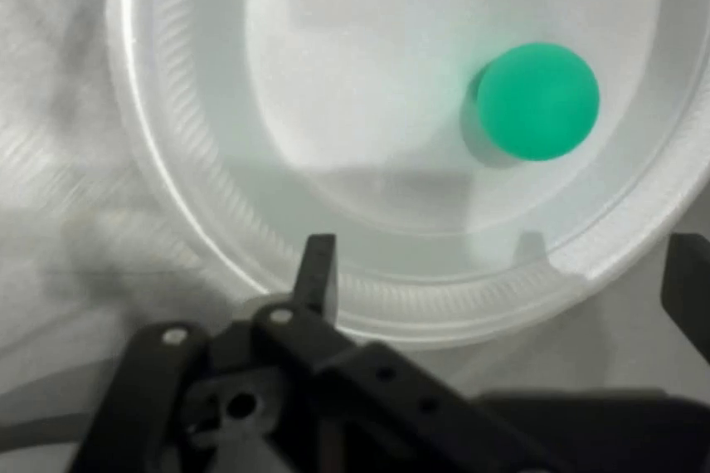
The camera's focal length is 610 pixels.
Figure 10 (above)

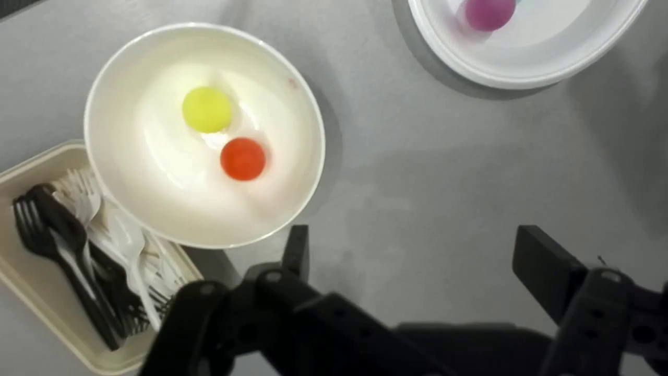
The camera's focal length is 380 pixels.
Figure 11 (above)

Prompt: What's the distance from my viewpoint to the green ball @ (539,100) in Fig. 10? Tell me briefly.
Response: Around 19.5 centimeters.

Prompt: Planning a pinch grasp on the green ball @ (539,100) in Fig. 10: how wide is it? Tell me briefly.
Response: Close to 4.0 centimeters.

